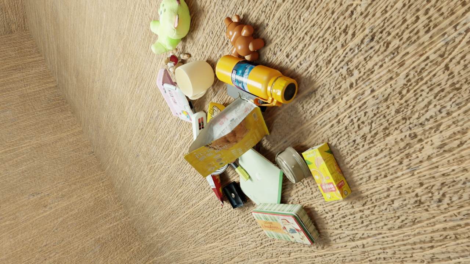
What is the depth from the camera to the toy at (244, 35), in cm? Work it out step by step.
Edge pixels: (237, 14), (237, 57)
Actual size across the line of sight: about 10.9 cm
Apparent size = 57 - 14 = 43 px
Focal length: about 340 px
Depth = focal length * actual size / apparent size = 340 * 10.9 / 43 = 86.2 cm
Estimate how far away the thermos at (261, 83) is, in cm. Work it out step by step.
Edge pixels: (215, 70), (295, 96)
Actual size across the line of sight: about 21.5 cm
Apparent size = sqrt((295 - 215)^2 + (96 - 70)^2) = 84 px
Depth = focal length * actual size / apparent size = 340 * 21.5 / 84 = 87.0 cm
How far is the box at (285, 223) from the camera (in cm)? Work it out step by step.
Edge pixels: (253, 215), (315, 226)
Actual size across the line of sight: about 18.8 cm
Apparent size = sqrt((315 - 253)^2 + (226 - 215)^2) = 63 px
Depth = focal length * actual size / apparent size = 340 * 18.8 / 63 = 101.5 cm
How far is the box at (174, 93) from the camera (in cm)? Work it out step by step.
Edge pixels: (157, 75), (191, 122)
Actual size across the line of sight: about 20.0 cm
Apparent size = sqrt((191 - 157)^2 + (122 - 75)^2) = 58 px
Depth = focal length * actual size / apparent size = 340 * 20.0 / 58 = 117.2 cm
